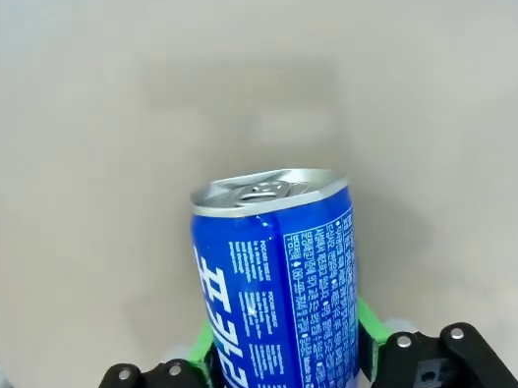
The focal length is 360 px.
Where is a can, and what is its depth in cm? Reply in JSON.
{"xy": [272, 231], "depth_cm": 9.0}
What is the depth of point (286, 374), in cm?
9.9
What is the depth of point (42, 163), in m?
0.144
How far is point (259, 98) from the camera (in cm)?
13.7
